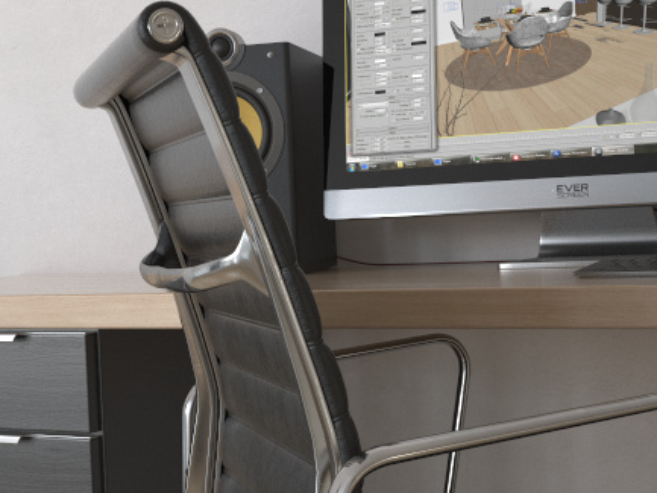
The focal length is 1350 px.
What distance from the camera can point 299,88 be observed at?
1.92 m

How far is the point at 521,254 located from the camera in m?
1.99

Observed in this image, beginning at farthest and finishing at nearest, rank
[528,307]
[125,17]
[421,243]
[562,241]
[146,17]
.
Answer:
[125,17]
[421,243]
[562,241]
[528,307]
[146,17]

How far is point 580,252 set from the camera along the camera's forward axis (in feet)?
6.24

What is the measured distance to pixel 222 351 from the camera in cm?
137

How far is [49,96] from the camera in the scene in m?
2.39

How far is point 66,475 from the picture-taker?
165cm

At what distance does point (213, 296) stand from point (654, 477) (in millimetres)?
863

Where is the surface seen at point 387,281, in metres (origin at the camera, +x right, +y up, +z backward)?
(0.07, -0.04, -1.60)

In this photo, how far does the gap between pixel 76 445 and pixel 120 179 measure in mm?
777

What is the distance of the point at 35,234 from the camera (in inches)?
95.3

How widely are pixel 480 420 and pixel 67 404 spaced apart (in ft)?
2.21

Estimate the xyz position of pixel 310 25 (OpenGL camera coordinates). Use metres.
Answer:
(-0.03, 0.35, -2.13)

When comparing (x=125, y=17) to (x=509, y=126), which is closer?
(x=509, y=126)

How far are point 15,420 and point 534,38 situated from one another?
84 centimetres

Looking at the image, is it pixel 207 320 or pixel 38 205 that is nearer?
pixel 207 320

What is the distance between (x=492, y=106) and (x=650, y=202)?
0.81 feet

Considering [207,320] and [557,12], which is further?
[557,12]

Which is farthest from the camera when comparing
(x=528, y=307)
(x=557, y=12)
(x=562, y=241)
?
(x=562, y=241)

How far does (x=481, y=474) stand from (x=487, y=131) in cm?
54

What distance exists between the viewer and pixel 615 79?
5.75 ft

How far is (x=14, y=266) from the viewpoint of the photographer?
8.03 feet

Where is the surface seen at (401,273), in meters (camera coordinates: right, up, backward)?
(0.10, -0.04, -1.78)
